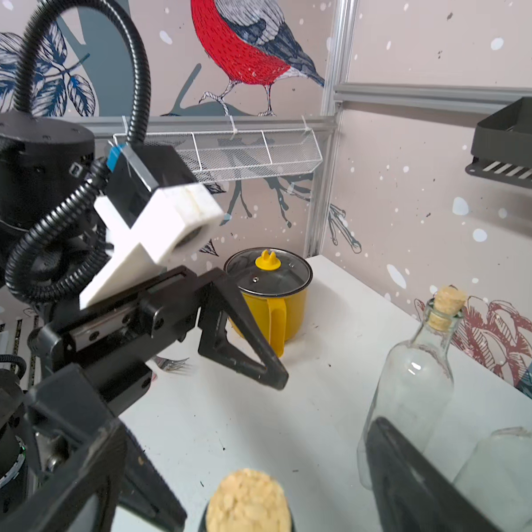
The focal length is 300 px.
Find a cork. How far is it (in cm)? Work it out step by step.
Pixel: (247, 501)
Edge pixels: (209, 500), (287, 500)
Size in pixels = 287 - 209 = 78 px
Real size ~ 2.1 cm
Depth = focal length * real size / size in pixels = 300 * 2.1 / 78 = 8.1 cm
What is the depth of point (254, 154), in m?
0.67
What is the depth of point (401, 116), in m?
0.64
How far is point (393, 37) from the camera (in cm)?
61.5
